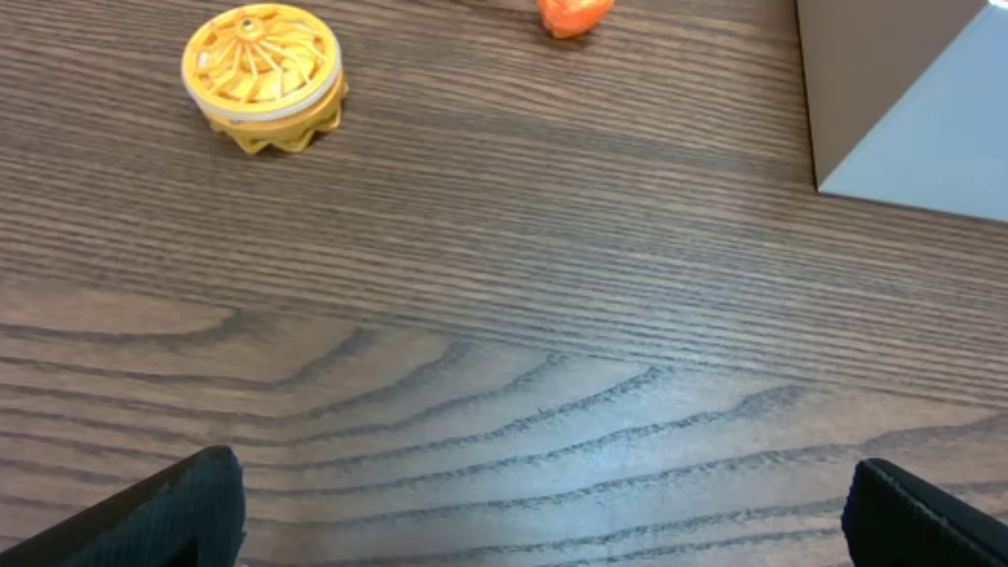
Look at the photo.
Is the round yellow toy small enough across to fit a 2.6 cm opening?
a. Yes
b. No

b

the depth at the round yellow toy?
a. 14 cm
b. 20 cm

b

